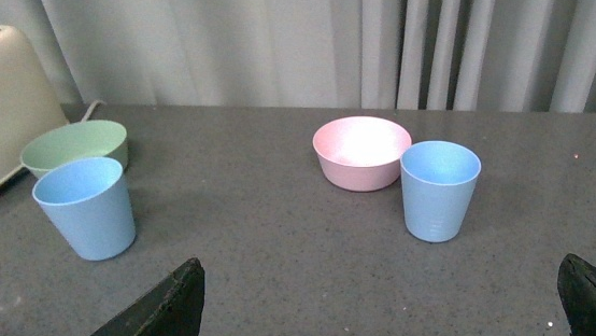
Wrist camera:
tool tip to the cup @ (87, 207) along axis: 240 mm
the cup @ (87, 207) horizontal side vs hand: Left
